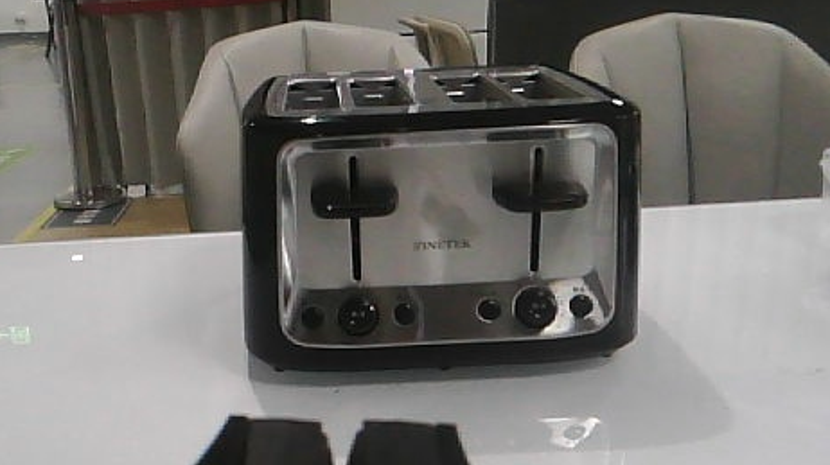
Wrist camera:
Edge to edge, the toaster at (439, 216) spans 10.0in.
